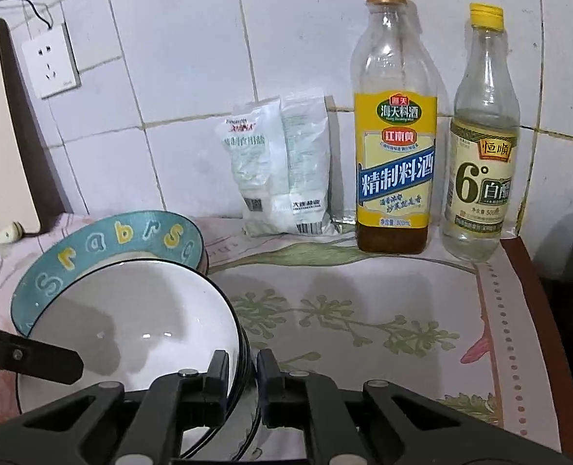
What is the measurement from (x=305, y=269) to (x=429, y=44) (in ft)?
0.837

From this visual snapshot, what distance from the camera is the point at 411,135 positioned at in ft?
0.962

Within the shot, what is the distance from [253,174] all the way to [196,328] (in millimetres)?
220

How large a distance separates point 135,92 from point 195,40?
0.101 m

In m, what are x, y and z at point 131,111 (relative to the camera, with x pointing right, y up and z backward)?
(-0.186, 0.155, -0.403)

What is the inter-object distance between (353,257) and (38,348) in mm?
289

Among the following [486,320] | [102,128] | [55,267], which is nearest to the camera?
[486,320]

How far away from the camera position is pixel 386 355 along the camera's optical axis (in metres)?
0.252

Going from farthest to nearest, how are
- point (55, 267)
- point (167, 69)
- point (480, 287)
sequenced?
point (167, 69) → point (55, 267) → point (480, 287)

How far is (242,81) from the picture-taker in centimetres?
36.1

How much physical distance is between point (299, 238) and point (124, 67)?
0.290 m

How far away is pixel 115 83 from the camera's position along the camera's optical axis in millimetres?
385

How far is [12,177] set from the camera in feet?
1.438

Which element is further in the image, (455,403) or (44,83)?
(44,83)

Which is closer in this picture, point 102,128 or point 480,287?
point 480,287

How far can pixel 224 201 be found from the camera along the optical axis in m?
0.447

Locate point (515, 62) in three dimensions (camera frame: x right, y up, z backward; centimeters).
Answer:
(23.0, 17.4, -27.8)

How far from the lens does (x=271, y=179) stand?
364 mm

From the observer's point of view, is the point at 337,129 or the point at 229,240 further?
the point at 229,240

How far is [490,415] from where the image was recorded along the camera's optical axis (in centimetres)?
19.6

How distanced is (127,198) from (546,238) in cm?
55.6

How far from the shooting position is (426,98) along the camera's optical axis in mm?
276

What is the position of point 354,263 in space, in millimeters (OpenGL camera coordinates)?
(67, -29, -349)
